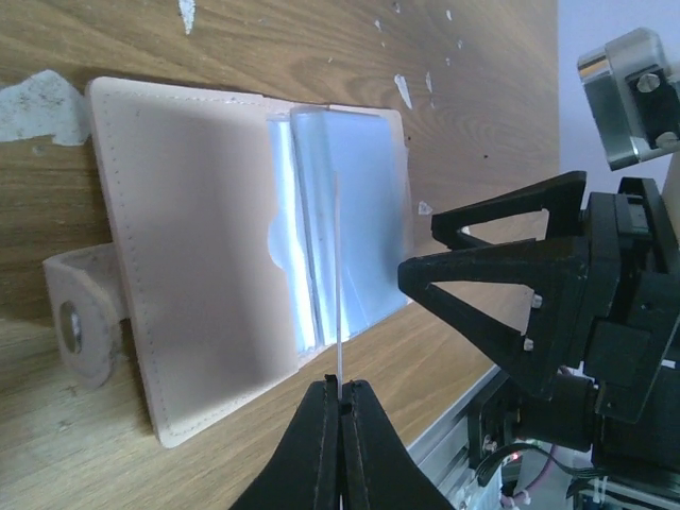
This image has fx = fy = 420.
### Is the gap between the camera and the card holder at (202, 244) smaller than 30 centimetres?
Yes

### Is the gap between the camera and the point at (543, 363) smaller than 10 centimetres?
No

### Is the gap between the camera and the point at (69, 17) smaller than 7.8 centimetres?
No

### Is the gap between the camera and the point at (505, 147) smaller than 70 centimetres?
Yes

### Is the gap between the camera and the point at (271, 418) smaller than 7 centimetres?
No

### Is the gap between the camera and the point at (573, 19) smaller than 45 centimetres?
No

